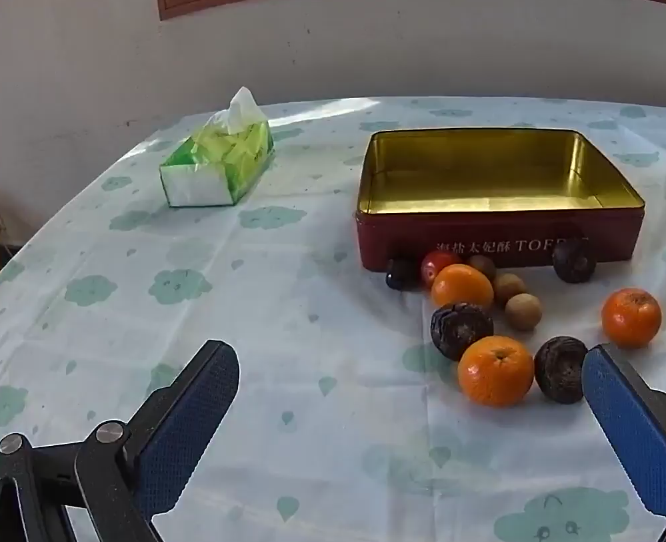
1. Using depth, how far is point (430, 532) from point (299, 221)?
37.5 cm
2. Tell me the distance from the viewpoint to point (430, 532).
18.2 cm or so.
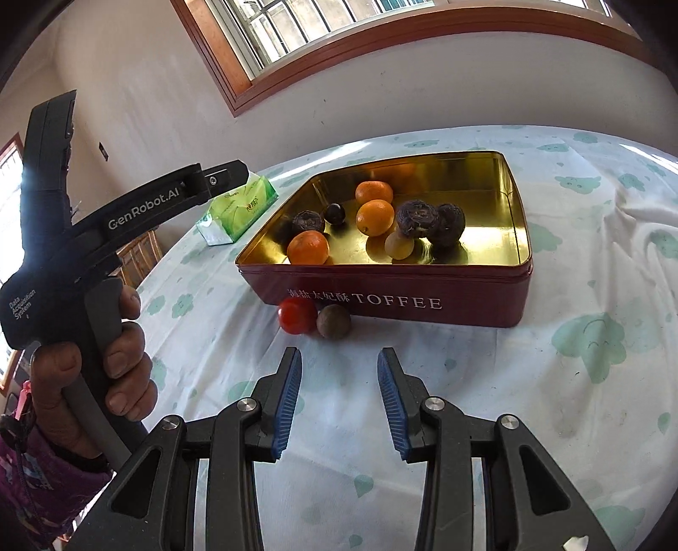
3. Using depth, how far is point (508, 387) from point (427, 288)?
7.5 cm
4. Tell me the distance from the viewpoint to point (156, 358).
26.4 cm or so.
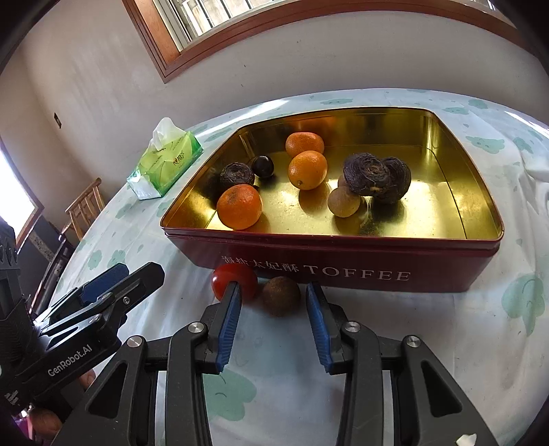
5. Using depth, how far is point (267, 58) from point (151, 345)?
70.0 cm
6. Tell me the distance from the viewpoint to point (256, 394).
9.7 cm or so.
